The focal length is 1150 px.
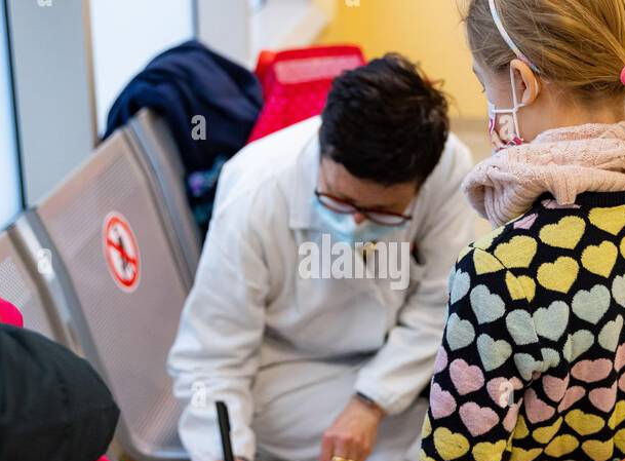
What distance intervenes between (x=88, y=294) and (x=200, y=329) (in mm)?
247

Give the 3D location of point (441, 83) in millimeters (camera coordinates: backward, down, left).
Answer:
(-2323, -294, -261)

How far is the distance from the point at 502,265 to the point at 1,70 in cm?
193

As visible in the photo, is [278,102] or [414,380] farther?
[278,102]

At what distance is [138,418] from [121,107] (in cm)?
89

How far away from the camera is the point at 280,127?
10.4 feet

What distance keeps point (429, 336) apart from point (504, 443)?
1041 mm

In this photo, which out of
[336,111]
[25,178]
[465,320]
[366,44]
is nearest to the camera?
[465,320]

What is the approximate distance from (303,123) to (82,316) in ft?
1.98

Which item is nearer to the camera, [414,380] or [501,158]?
[501,158]

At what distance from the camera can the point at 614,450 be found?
1292 millimetres

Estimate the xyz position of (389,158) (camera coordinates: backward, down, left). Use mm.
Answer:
(-2009, -125, -135)

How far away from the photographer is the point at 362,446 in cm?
214

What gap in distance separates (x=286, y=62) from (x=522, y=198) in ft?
7.58

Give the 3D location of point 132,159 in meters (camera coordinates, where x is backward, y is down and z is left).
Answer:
(-2.72, -0.16, 0.42)

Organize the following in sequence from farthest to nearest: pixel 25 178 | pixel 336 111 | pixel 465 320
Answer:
pixel 25 178, pixel 336 111, pixel 465 320

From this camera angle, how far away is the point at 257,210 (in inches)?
86.6

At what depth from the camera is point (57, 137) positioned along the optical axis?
2842mm

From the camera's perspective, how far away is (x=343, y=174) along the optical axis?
2.07 metres

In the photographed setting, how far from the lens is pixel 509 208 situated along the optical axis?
1.23 meters

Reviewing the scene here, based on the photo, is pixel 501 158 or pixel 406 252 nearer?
pixel 501 158

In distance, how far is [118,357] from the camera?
237 cm

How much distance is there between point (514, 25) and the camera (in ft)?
4.07
